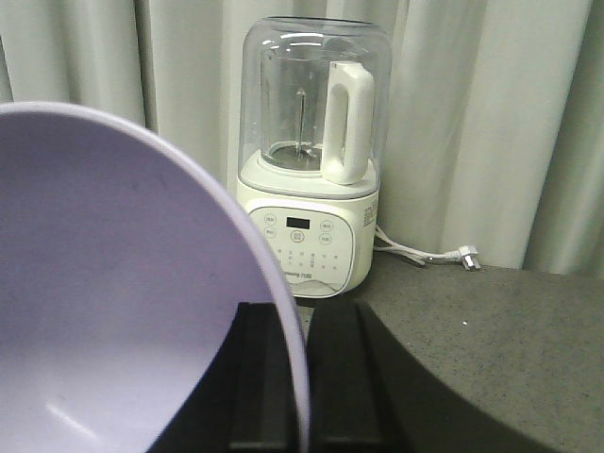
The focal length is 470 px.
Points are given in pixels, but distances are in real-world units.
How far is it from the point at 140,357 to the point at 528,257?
757 mm

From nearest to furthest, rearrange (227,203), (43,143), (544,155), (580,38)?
(227,203) → (43,143) → (580,38) → (544,155)

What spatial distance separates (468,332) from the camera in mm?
624

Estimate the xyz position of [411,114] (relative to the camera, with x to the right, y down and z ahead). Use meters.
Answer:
(0.163, -0.147, 0.713)

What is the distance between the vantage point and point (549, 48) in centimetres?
65.4

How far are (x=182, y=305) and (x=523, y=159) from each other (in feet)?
2.222

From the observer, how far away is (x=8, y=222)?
0.148m

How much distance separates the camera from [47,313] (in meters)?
0.165

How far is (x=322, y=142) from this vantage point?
0.636 metres

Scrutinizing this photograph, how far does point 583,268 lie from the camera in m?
0.784

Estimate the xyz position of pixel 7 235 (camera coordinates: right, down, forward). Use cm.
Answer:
(-9.4, 0.8, 15.0)

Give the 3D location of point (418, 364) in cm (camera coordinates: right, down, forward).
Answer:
(2.1, 2.8, 8.7)

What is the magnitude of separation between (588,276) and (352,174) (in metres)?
0.470

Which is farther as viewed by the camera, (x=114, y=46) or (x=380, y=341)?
(x=114, y=46)

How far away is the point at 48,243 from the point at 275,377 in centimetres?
10.7

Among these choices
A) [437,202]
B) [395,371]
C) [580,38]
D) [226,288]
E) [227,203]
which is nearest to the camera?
[395,371]

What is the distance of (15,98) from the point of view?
0.785m

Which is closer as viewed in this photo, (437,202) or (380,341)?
(380,341)

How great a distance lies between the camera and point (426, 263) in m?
0.776

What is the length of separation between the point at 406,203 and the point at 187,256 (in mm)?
657

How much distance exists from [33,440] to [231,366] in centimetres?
10.9

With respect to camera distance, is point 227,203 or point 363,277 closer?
point 227,203

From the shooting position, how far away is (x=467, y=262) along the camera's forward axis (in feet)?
2.491
